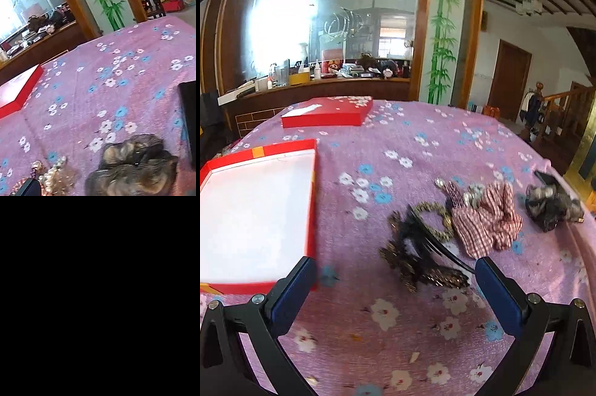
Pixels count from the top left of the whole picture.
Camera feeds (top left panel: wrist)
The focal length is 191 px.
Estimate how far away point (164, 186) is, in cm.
15.7
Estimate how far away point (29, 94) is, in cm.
57.2
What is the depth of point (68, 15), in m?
0.76
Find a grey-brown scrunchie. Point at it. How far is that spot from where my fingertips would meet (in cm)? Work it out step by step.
Where the fingertips would meet: pixel (121, 177), depth ≈ 12.9 cm
Grey-brown scrunchie: pixel (130, 175), depth ≈ 16.0 cm
Ahead = object depth − fingertip depth = 16.0 − 12.9 = 3.1 cm
Right of the fingertips ≈ 0.8 cm
Down from the fingertips ≈ 0.6 cm
Straight-line distance = √(ahead² + right² + down²) = √(3.1² + 0.8² + 0.6²) = 3.3 cm
